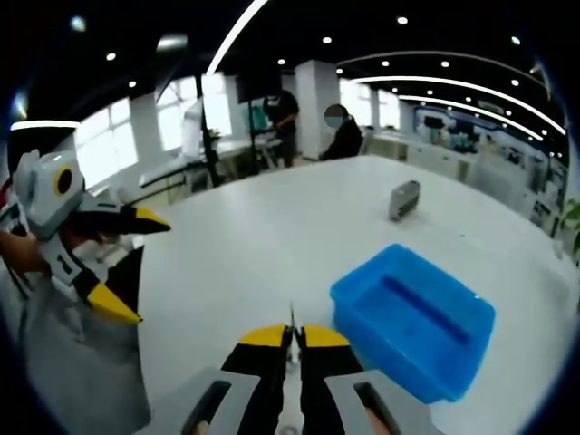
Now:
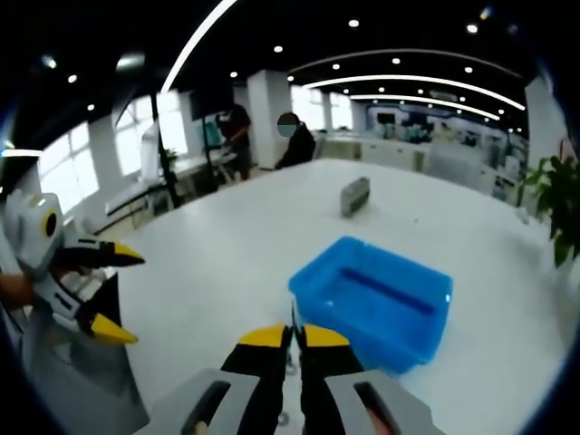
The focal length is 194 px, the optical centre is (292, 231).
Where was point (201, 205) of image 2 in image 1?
[241, 187]
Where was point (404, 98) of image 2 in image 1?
[452, 104]
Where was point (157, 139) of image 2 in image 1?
[200, 117]
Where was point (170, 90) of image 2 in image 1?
[216, 72]
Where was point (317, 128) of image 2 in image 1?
[364, 124]
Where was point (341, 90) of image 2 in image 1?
[389, 88]
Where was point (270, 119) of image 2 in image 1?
[318, 109]
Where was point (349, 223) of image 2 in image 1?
[396, 228]
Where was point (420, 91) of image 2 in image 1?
[468, 99]
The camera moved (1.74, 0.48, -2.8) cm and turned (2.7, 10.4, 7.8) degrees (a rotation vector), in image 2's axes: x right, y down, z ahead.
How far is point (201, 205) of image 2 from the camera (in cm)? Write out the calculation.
Same point in image 1: (241, 187)
Lens distortion: too large to triangulate
Estimated depth: about 62.4 cm
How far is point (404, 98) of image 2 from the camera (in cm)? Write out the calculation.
Same point in image 1: (452, 104)
Lens distortion: too large to triangulate
Estimated depth: about 371.5 cm
